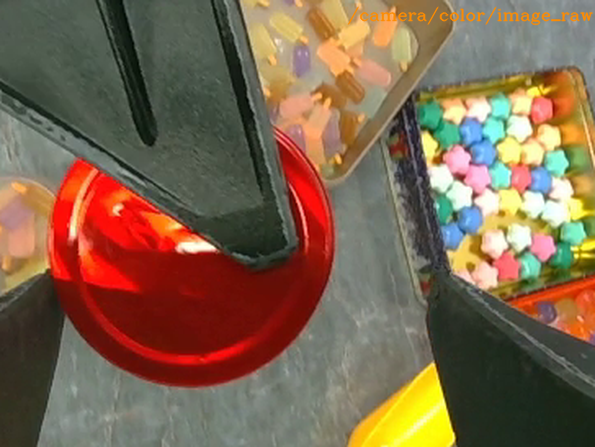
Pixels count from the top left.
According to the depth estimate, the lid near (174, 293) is 14.2 centimeters from the camera.
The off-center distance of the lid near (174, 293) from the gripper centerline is 1.6 centimeters to the left.
